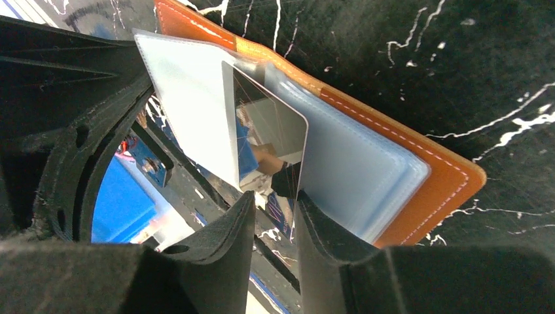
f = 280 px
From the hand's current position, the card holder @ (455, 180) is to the right.
